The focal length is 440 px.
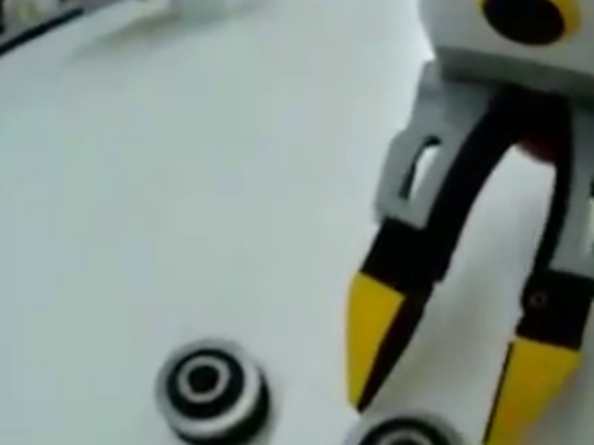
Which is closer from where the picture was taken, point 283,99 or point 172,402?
point 172,402

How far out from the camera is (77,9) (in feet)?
6.472

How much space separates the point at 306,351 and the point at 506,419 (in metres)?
0.091

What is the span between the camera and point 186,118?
0.381m

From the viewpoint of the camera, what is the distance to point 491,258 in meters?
0.215

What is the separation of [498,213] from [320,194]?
0.110 metres

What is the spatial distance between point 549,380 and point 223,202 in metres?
0.213

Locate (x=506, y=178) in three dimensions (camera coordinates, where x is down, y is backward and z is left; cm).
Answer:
(-3.2, -27.1, -14.0)

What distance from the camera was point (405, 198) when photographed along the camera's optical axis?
155 millimetres

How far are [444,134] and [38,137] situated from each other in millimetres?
428

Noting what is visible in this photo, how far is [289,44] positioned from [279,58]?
0.059m

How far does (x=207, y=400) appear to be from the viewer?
0.147m

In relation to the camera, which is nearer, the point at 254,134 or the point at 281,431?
the point at 281,431

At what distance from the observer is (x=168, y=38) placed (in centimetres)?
63.9

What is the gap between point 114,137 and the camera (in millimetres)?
372

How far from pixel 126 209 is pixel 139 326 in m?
0.104

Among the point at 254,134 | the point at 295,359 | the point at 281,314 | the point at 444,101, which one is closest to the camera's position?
the point at 444,101

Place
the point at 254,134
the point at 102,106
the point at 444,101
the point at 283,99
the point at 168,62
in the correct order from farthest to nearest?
the point at 168,62, the point at 102,106, the point at 283,99, the point at 254,134, the point at 444,101

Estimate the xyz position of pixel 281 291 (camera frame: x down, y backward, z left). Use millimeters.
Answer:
(33, -213, 8)

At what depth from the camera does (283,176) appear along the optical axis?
0.292 m

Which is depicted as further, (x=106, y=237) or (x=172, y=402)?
(x=106, y=237)

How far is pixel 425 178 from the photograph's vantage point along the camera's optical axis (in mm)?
148

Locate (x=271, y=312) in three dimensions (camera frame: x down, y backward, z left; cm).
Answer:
(4.2, -20.3, 1.3)
